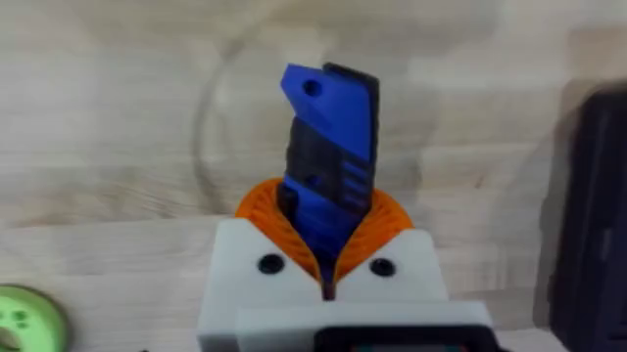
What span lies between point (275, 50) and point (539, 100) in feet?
0.74

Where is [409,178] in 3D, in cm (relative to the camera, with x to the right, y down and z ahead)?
(7.9, 0.7, 31.2)

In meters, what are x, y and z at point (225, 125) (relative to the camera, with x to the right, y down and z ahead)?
(-0.074, -0.036, 0.288)

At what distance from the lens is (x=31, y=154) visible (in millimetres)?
281

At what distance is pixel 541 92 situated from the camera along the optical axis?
0.30 meters

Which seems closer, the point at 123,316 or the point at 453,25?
the point at 453,25

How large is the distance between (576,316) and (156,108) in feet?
1.30

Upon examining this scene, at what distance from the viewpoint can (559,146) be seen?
31.7 cm

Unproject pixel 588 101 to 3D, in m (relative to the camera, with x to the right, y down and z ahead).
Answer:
(0.228, -0.059, 0.302)

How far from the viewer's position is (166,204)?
0.30m

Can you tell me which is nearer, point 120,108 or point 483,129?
point 120,108

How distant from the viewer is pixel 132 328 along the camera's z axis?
1.055ft

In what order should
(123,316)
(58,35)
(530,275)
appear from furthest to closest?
(530,275) > (123,316) > (58,35)

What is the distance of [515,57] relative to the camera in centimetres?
29.4

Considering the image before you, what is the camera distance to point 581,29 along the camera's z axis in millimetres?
293

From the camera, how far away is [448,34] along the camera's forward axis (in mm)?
285

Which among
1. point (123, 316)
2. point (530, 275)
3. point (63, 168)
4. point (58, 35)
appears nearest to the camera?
point (58, 35)

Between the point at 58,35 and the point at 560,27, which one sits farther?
the point at 560,27

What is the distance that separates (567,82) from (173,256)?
0.37m

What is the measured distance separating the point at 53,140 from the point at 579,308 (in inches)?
18.00

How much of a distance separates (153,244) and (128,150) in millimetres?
83

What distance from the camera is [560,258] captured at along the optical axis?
33.4 cm

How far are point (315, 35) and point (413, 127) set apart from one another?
11.0cm
